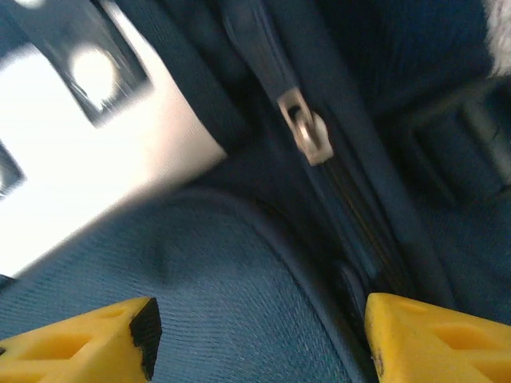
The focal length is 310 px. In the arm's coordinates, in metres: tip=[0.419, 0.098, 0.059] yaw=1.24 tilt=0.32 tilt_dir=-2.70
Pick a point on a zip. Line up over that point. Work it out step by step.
Zip: at (283, 79)
Going straight down, the gripper lands at: (266, 297)
Gap right in the picture: about 0.005 m
Gap up in the picture: about 0.066 m
Picture right, in the arm's axes = (cos(yaw), sin(yaw)) = (cos(1.24), sin(1.24)) = (0.325, 0.946)
Picture up, in the arm's axes = (-sin(yaw), cos(yaw)) = (-0.946, 0.325)
Move = gap right * picture right + gap up * picture up = 0.005 * (0.325, 0.946) + 0.066 * (-0.946, 0.325) = (-0.061, 0.026) m
Goal = tip + move = (0.419, 0.098) + (-0.061, 0.026) = (0.358, 0.124) m
Length of the move = sqrt((-0.061)^2 + 0.026^2) = 0.066 m
Already lined up (within 0.02 m)? 0.066 >= 0.02, so no
